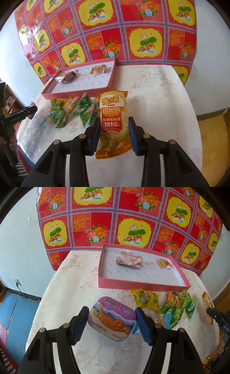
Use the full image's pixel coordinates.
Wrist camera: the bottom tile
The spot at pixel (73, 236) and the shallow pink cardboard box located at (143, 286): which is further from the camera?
The spot at pixel (73, 236) is the farther one.
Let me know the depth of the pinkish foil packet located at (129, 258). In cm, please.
The depth is 22.0 cm.
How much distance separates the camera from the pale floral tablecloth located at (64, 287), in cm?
18.2 cm.
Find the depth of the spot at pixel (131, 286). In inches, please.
It's about 7.4 in away.
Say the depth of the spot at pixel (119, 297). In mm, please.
It's 185 mm away.
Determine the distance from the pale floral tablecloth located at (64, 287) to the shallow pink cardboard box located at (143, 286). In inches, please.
Close to 7.1 in.
